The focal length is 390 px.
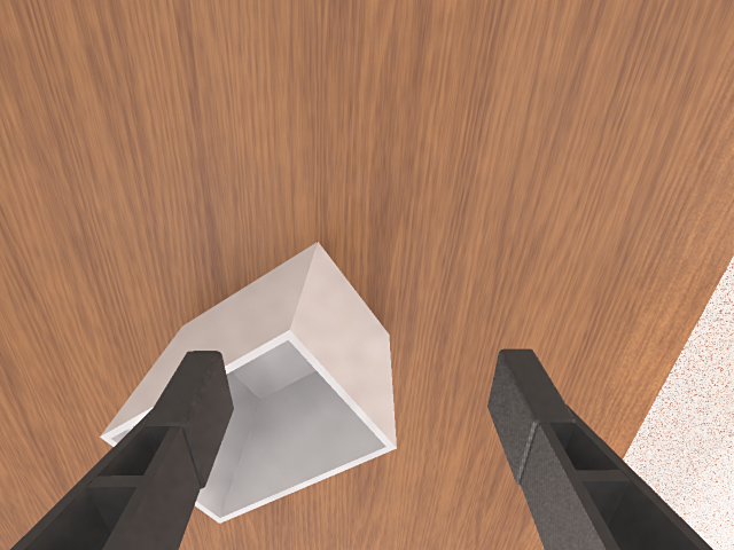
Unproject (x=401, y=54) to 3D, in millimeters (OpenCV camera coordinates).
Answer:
(14, -91, 160)

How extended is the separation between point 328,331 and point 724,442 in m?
1.579

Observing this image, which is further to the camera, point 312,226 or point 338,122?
point 312,226

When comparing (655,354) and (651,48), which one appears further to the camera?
(655,354)

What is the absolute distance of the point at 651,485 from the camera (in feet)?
4.184

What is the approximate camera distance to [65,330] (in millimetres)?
227

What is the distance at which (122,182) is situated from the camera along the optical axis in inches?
7.32

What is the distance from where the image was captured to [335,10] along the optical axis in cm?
15.3

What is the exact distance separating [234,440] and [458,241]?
0.527 ft

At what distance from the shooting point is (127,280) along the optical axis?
0.691 ft

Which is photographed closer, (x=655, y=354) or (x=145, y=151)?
(x=145, y=151)

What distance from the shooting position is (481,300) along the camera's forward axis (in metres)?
0.214

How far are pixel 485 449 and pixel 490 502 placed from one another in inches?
2.39

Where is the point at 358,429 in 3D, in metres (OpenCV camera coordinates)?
(-0.004, 0.069, 0.174)

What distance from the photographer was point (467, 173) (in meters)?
0.182

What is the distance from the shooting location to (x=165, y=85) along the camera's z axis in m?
0.166

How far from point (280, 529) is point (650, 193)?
13.71 inches

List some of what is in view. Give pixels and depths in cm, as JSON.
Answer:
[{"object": "bin", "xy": [281, 387], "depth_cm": 24.1}]
